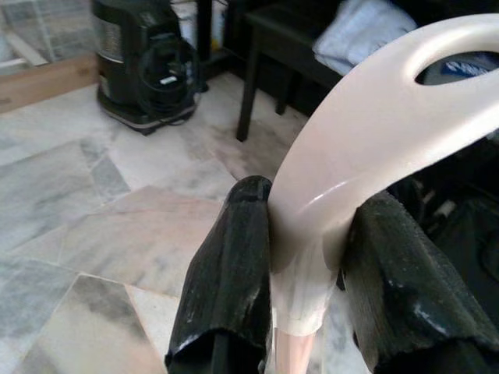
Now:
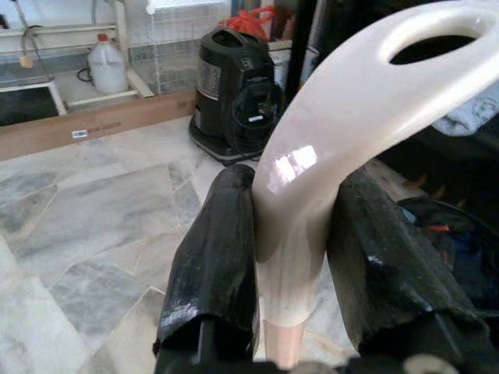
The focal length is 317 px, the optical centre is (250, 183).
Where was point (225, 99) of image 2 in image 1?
[131, 61]
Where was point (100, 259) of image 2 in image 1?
[14, 255]
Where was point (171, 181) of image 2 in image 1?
[86, 159]
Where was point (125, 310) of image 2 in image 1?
[54, 303]
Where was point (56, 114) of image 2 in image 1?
out of view
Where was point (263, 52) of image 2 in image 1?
[164, 5]
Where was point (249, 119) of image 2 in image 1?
[161, 82]
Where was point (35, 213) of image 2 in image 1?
out of view
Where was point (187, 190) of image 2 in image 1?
[106, 166]
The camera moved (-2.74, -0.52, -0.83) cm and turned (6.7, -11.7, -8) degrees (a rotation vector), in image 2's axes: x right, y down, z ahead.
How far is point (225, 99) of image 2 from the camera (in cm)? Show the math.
In image 1: (131, 61)
Lens distortion: small
With the camera's turn undone = (131, 61) rotated by (-6.7, 11.7, 8) degrees = (217, 97)
Shift in x = 217 - 225 = -8 px, too small to triangulate
Estimated depth ≈ 103.9 cm
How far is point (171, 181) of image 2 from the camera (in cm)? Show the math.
In image 1: (86, 159)
Lens distortion: small
With the camera's turn undone = (86, 159) rotated by (-6.7, 11.7, 8) degrees = (164, 180)
Shift in x = 164 - 171 = -7 px, too small to triangulate
Estimated depth ≈ 111.1 cm
